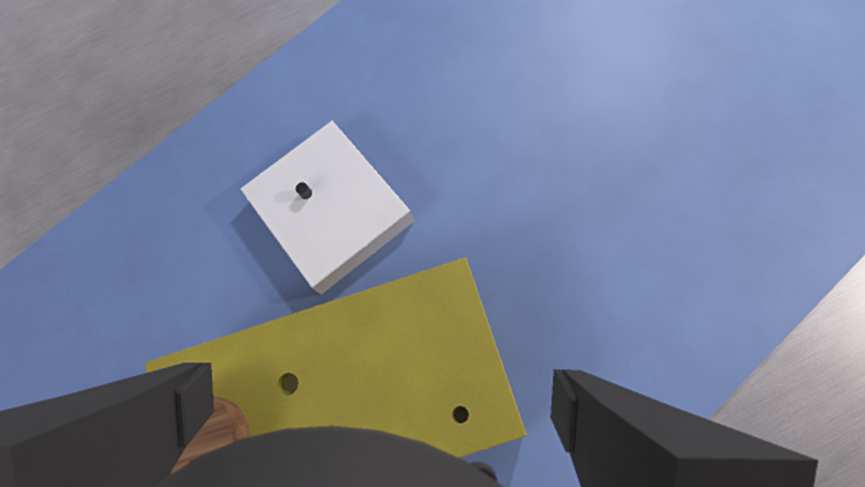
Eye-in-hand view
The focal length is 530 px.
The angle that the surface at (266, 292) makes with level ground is 0°.
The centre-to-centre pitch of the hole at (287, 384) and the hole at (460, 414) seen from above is 7 centimeters.
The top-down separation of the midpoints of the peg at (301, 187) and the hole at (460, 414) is 13 centimeters.
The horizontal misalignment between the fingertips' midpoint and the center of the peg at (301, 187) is 11 centimeters.
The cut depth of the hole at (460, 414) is 1 centimeter.
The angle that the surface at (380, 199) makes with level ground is 0°.
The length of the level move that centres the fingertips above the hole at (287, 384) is 5 centimeters.
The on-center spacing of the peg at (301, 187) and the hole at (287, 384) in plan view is 9 centimeters.
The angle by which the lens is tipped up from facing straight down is 20°.
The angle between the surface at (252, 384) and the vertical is 90°.
